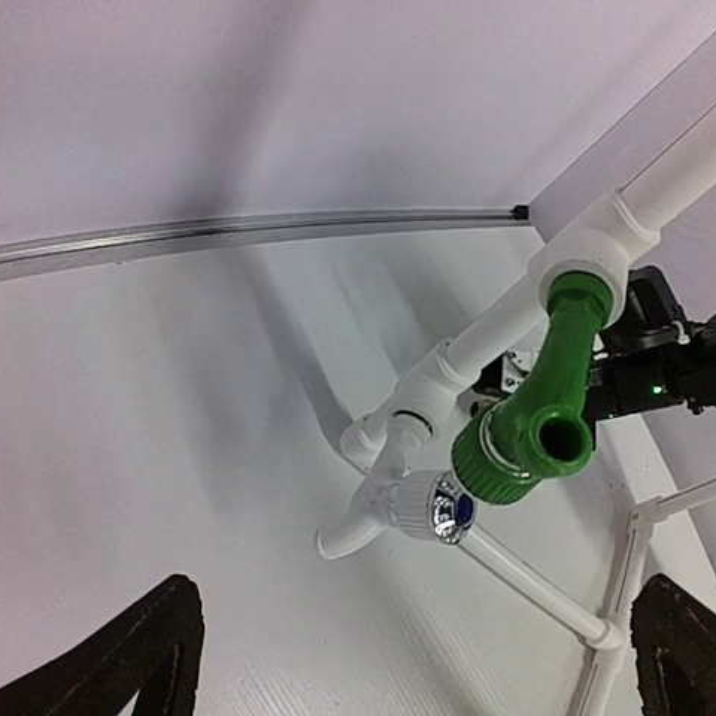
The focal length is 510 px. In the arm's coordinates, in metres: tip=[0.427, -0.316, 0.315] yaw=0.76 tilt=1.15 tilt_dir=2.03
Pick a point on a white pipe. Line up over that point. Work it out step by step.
White pipe: pixel (481, 545)
Where the gripper would land: (187, 626)
Error right in the image ≈ 0.246 m
Error up in the image ≈ 0.099 m
Image right, in the arm's axes = (cos(yaw), sin(yaw)) = (cos(0.76), sin(0.76)) = (0.725, 0.689)
Image up, in the arm's axes = (-sin(yaw), cos(yaw)) = (-0.689, 0.725)
Move = error right · image right + error up · image up = 0.246 · (0.725, 0.689) + 0.099 · (-0.689, 0.725) = (0.110, 0.241) m
Target = tip + move = (0.427, -0.316) + (0.110, 0.241) = (0.537, -0.075) m
Length of the move = √(0.110² + 0.241²) = 0.265 m
Lined up to begin with (within 0.02 m)? 0.265 ≥ 0.02, so no
